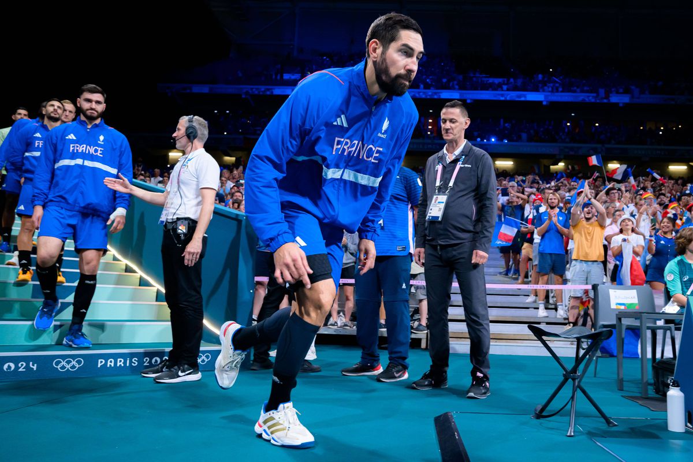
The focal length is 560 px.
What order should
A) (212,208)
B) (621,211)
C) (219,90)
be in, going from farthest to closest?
(219,90), (621,211), (212,208)

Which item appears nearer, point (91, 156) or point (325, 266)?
point (325, 266)

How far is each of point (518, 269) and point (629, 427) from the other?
771 cm

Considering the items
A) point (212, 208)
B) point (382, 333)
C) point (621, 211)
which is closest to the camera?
point (212, 208)

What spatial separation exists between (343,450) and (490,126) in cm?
2728

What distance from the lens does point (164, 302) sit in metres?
5.60

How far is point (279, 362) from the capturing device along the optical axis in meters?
2.49

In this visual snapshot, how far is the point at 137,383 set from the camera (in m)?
3.84

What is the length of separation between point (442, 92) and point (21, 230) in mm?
23307

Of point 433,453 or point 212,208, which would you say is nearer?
point 433,453

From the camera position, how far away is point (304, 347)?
2.44 m

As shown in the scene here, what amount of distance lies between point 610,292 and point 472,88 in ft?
75.7

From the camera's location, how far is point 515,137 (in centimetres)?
2786

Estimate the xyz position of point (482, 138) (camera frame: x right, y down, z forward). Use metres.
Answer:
(6.64, -4.50, 27.31)

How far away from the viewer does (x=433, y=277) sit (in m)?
4.13

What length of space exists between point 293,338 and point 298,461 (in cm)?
51

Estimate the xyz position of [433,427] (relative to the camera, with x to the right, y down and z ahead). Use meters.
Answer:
(0.47, 1.06, 3.01)

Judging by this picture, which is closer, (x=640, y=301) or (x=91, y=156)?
(x=91, y=156)

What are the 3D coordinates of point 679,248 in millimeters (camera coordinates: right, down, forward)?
(3197, 164, 5371)

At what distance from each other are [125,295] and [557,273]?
19.6ft

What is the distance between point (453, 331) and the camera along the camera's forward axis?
7098mm

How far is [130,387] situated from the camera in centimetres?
373

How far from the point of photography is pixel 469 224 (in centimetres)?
404
